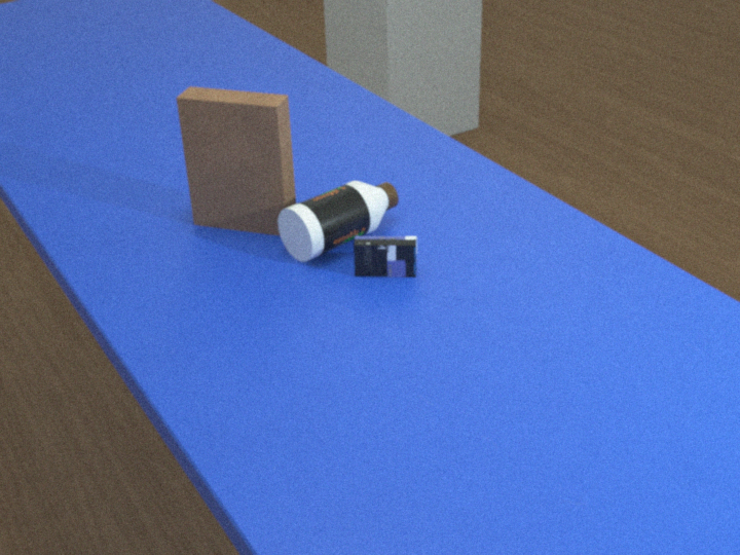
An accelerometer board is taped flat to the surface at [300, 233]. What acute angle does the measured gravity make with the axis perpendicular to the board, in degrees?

roughly 90°

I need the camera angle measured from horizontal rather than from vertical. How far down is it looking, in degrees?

roughly 32°

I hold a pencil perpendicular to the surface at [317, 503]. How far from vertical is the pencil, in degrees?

roughly 0°

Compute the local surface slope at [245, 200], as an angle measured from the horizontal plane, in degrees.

roughly 90°

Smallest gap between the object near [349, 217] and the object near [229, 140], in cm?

roughly 1.5 centimetres

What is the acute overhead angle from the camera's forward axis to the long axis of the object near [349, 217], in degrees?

roughly 50°

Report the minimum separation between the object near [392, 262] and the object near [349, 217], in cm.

roughly 2.7 centimetres

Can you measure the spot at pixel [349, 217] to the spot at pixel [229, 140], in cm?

roughly 15.1 centimetres

